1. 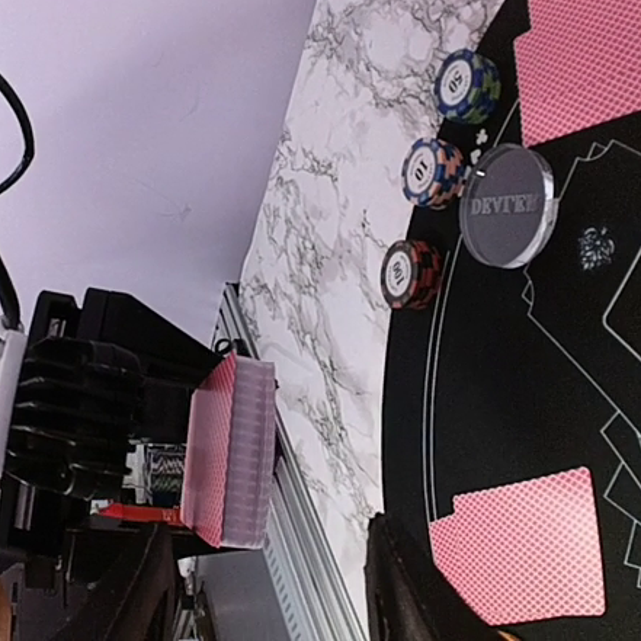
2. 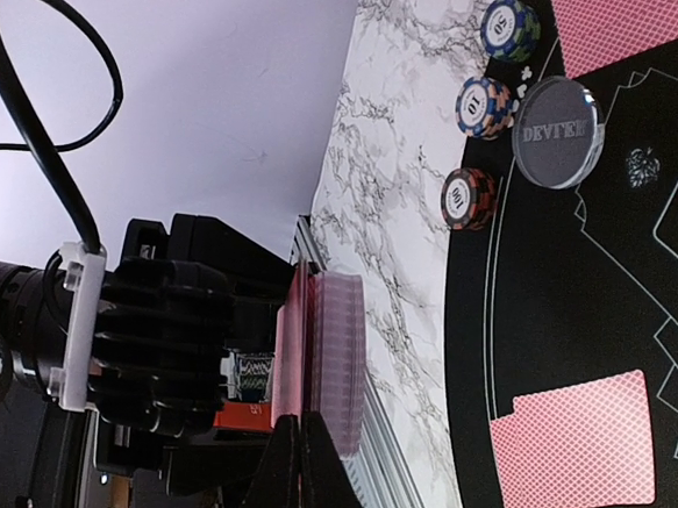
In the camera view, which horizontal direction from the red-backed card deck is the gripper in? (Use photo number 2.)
left

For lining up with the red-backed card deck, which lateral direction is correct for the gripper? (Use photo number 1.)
right

